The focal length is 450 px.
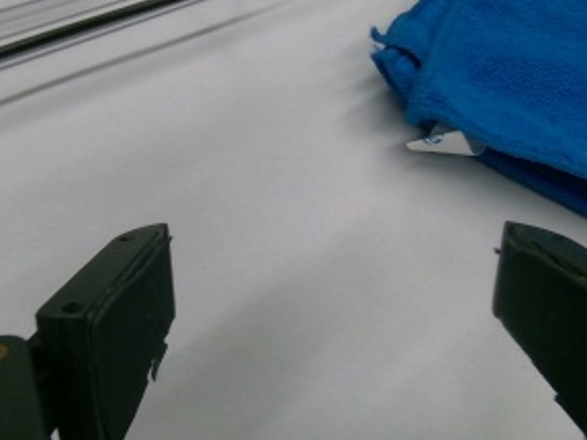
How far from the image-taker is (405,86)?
18.7 centimetres

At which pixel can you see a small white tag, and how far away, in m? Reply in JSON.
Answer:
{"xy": [444, 140], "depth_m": 0.177}

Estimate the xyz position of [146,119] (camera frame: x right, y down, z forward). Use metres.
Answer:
(-0.060, -0.041, 0.179)

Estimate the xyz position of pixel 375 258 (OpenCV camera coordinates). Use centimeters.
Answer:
(2.9, 1.4, 15.7)

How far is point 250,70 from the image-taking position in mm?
198

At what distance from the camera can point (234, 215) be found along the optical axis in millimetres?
161

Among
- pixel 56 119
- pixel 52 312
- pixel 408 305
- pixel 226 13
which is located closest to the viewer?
pixel 52 312

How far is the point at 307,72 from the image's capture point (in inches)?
7.90

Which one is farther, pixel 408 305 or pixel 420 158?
pixel 420 158

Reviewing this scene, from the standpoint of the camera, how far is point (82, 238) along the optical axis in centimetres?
15.1

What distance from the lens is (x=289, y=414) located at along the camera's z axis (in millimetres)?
129

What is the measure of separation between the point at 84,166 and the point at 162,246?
0.315 ft

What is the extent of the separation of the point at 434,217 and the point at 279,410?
3.51 inches

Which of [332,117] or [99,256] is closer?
[99,256]

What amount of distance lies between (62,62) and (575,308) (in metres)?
0.206

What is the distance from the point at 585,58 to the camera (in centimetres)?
21.3

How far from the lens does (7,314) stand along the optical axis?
13.6 centimetres

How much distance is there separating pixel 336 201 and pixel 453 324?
0.059 m
